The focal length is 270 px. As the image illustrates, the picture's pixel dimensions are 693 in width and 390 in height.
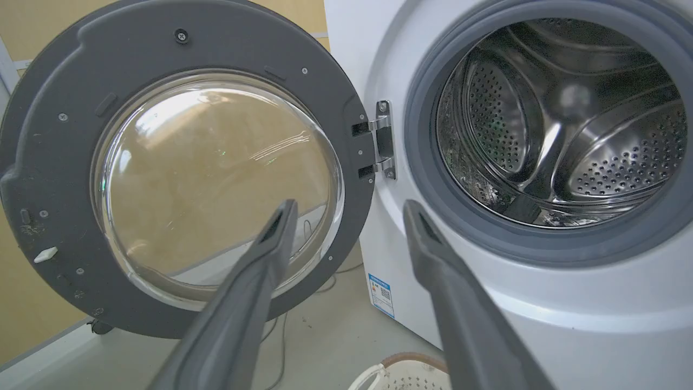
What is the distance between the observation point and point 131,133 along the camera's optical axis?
0.934 feet

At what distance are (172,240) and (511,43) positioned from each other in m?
0.765

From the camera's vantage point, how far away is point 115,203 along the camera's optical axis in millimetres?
295

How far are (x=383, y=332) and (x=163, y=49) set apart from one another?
713mm

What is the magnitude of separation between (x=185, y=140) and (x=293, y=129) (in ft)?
0.423

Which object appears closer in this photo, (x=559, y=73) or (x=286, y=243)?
(x=286, y=243)

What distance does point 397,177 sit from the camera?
0.491 meters

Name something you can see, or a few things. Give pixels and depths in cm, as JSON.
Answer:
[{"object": "drum", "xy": [563, 124], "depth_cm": 58.1}, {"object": "door", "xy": [48, 163], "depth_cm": 25.9}]

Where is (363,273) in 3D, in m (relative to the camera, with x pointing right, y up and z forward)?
(0.059, -0.269, 0.894)

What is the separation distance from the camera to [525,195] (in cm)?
67.5

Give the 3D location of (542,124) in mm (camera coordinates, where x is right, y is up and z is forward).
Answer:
(459, 161, 605)

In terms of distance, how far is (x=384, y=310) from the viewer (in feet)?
2.240

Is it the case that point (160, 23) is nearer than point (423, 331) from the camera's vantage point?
Yes

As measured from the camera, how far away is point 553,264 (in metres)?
0.347

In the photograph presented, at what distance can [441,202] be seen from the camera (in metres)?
0.445

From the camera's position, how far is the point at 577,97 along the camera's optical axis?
54.9 centimetres

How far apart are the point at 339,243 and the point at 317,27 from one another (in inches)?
38.29

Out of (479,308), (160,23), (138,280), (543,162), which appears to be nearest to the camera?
(479,308)
